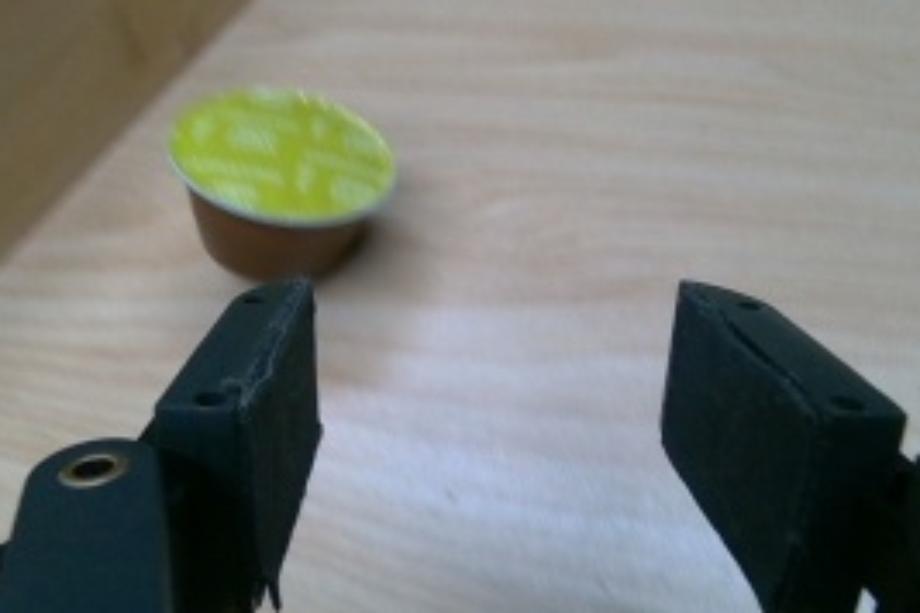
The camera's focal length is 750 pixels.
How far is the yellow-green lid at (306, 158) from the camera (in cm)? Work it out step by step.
Actual size ≈ 5.1 cm
Edge pixels: (170, 158), (391, 158)
Apparent size = 391 − 170 = 221 px
Depth = focal length × actual size / apparent size = 750 × 5.1 / 221 = 17.3 cm
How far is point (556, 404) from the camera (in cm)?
16.0
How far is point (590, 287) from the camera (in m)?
0.18
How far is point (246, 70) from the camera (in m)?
0.27
